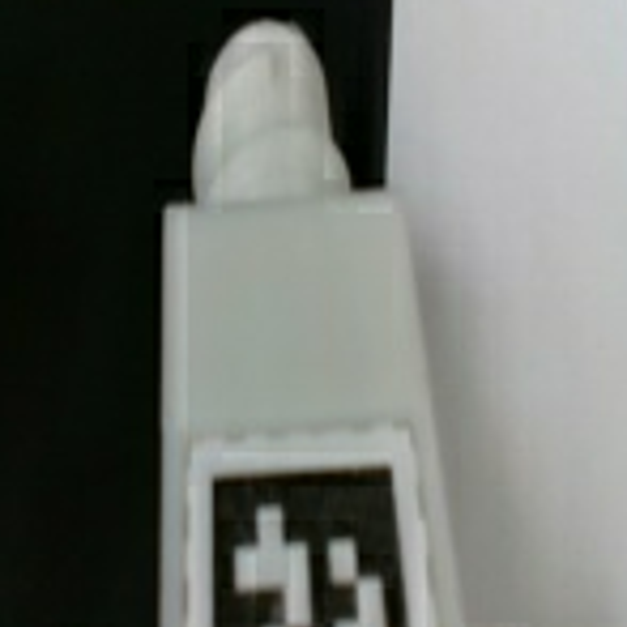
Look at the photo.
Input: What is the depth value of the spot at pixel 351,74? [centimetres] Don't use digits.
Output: fourteen centimetres
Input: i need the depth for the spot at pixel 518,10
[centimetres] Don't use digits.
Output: fifteen centimetres
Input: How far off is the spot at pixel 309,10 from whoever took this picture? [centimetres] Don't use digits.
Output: fifteen centimetres
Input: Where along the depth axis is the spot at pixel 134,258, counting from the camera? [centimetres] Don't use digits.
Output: twelve centimetres
